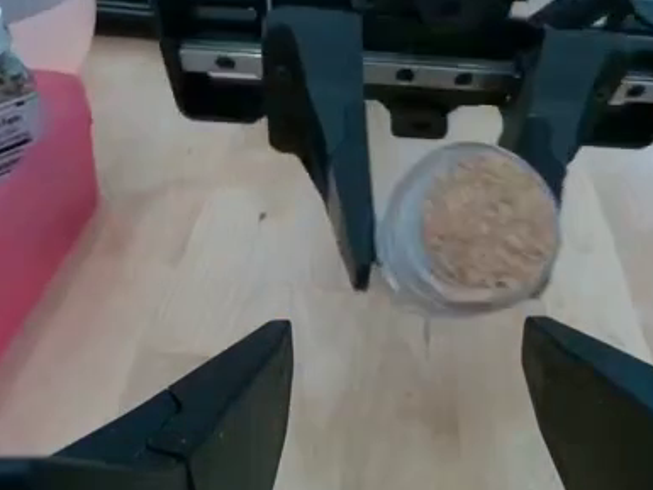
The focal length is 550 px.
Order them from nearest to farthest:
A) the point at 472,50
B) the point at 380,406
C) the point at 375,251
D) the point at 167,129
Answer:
the point at 375,251, the point at 472,50, the point at 380,406, the point at 167,129

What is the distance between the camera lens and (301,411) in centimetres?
22.8

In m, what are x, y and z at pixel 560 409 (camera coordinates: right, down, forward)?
(0.039, 0.027, 0.089)

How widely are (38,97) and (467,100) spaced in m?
0.192

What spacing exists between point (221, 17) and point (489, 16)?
0.285ft

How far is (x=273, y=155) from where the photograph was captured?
34.8cm

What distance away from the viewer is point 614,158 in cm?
35.9

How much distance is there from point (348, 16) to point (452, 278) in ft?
0.289

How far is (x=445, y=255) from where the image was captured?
0.114m

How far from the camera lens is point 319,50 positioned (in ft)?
0.520

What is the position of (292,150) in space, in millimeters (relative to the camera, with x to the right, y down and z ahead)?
(-12, -34, 199)

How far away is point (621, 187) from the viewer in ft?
1.107

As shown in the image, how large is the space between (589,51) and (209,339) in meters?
0.189

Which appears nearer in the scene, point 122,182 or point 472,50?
point 472,50

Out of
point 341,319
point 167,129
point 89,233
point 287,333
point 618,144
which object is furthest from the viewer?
point 167,129

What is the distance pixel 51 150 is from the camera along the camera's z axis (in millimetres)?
253

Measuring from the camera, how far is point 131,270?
0.916 ft

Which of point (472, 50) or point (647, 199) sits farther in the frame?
point (647, 199)

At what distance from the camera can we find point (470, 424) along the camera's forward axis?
0.225 metres

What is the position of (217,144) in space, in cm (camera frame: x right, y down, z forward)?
(-6.9, -6.4, 35.3)

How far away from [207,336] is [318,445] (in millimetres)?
72

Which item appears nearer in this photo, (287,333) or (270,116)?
(287,333)

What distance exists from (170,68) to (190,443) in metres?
0.154
